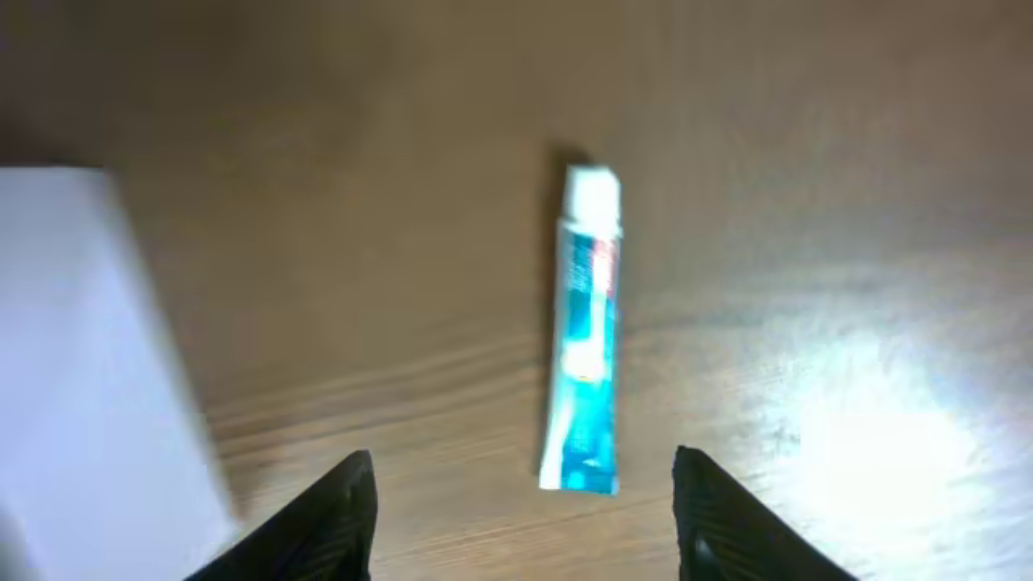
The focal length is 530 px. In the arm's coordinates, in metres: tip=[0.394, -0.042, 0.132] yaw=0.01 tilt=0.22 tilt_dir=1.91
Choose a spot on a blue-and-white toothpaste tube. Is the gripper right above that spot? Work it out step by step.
Blue-and-white toothpaste tube: pixel (588, 330)
Going straight down, the gripper lands at: (536, 302)
Offset right in the image ≈ 0.021 m
Offset up in the image ≈ -0.005 m
Image right, in the arm's axes = (cos(yaw), sin(yaw)) = (cos(0.01), sin(0.01)) = (1.000, 0.010)
Image up, in the arm's axes = (-sin(yaw), cos(yaw)) = (-0.010, 1.000)
Move = offset right × image right + offset up × image up = 0.021 × (1.000, 0.010) + (-0.005) × (-0.010, 1.000) = (0.021, -0.005) m
New position = tip + move = (0.394, -0.042) + (0.021, -0.005) = (0.415, -0.047) m
Length of the move = √(0.021² + (-0.005)²) = 0.022 m
Lined up (within 0.02 m)? 0.022 ≥ 0.02, so no
